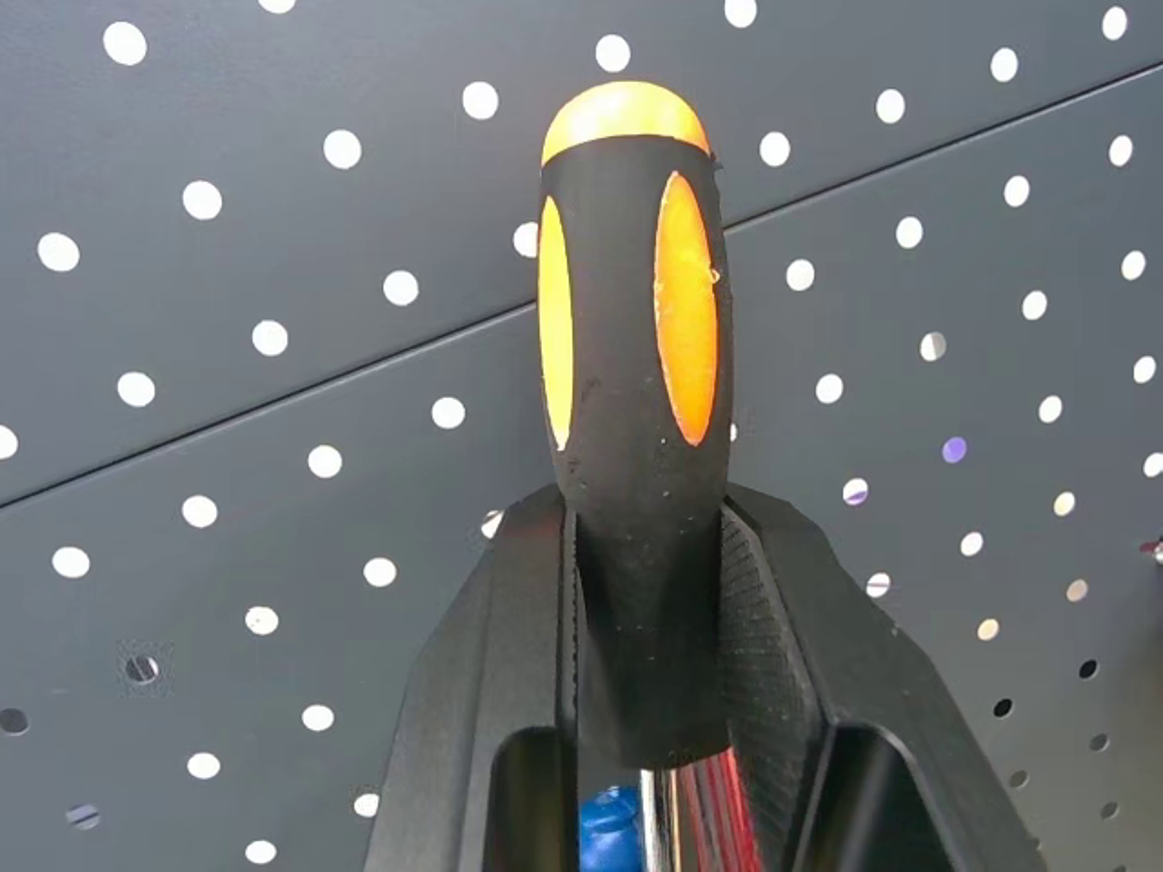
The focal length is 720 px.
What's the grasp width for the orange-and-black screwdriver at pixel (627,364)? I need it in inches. About 0.8 inches
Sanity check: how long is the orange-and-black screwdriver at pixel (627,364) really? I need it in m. About 0.082 meters
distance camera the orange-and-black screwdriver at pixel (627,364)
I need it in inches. About 3.1 inches
